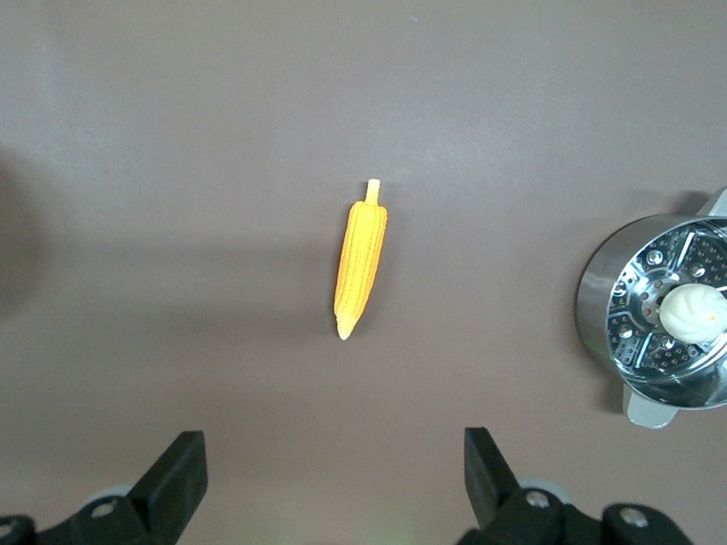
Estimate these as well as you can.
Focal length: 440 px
(1) From where this photo was taken, how far away is the corn near (359,273)? A rough figure will do.
Solution: I'd estimate 55 cm.
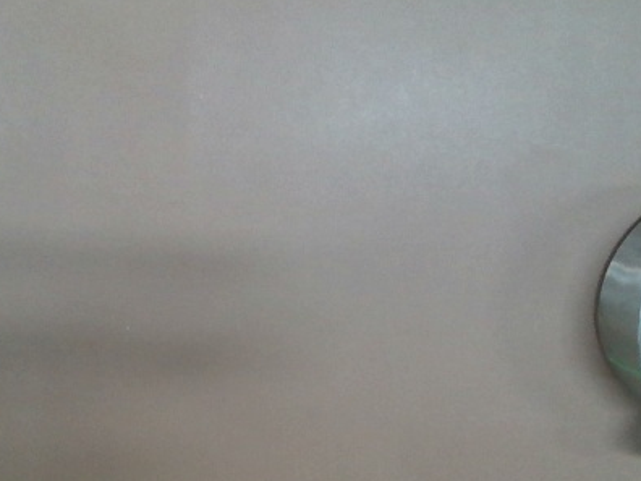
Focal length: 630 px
(2) From where this photo was taken, how far away is the spot at pixel (313,431)? A rough figure will do.
Solution: I'd estimate 64 cm.
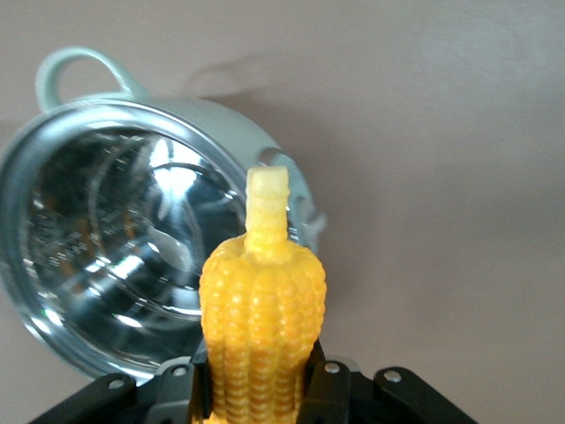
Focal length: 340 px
(3) From where this photo was taken, how far away is the corn near (263,310)? A rough figure will do.
Solution: I'd estimate 11 cm.
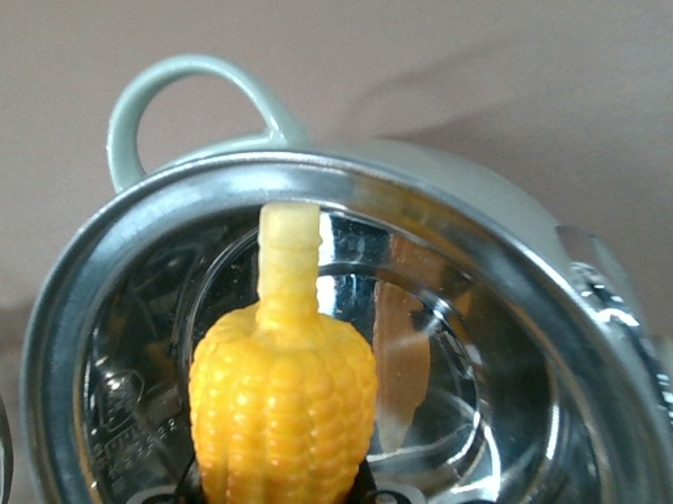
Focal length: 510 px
(4) From where this photo was taken, how far away is the corn near (283,402)? A rough figure will do.
Solution: I'd estimate 11 cm.
